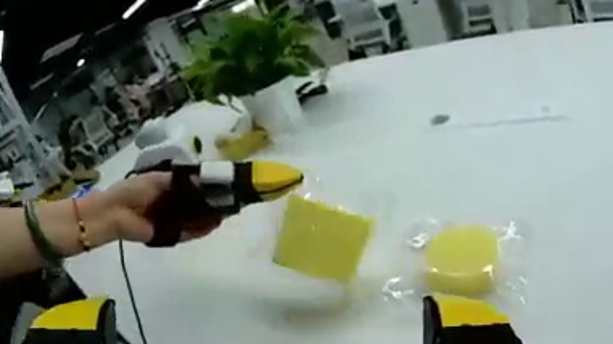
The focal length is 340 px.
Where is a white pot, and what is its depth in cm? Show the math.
Location: (274, 106)
Opposite edges: (255, 120), (296, 101)
Size in pixels = sqrt((296 - 255)**2 + (120 - 101)**2) = 45 px
Actual size ~ 11.9 cm
Distance = focal length * actual size / size in pixels = 340 * 11.9 / 45 = 89.9 cm
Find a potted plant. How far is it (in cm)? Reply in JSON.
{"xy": [250, 63], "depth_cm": 77.3}
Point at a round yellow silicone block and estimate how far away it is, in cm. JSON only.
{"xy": [464, 251], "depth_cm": 27.9}
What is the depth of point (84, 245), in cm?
28.7
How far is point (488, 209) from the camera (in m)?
0.351
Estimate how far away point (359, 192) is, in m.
0.514
